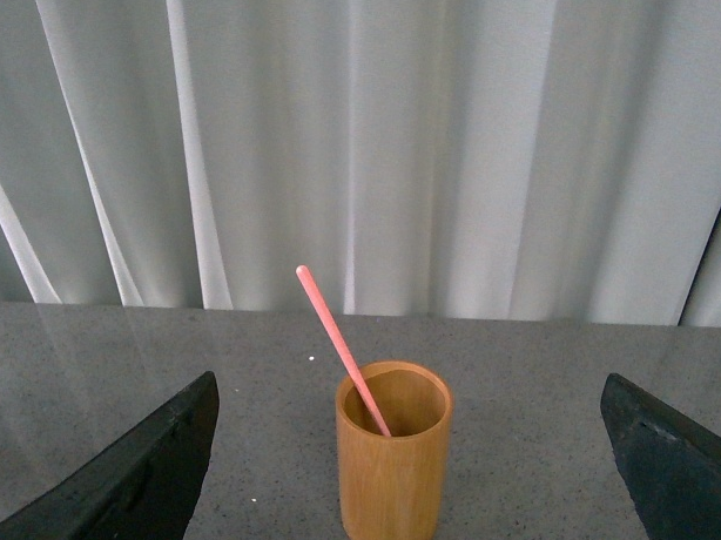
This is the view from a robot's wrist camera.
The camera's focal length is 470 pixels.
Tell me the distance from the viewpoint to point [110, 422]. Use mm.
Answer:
The depth is 480 millimeters.
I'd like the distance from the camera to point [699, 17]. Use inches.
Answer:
Estimated at 18.3 inches.
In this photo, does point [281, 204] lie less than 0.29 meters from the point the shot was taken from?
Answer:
no
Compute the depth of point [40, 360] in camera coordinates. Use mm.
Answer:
Its depth is about 569 millimeters.
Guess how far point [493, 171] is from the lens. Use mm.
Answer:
Estimated at 539 millimeters.
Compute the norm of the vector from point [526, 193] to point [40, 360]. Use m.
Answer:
Estimated: 0.619 meters.
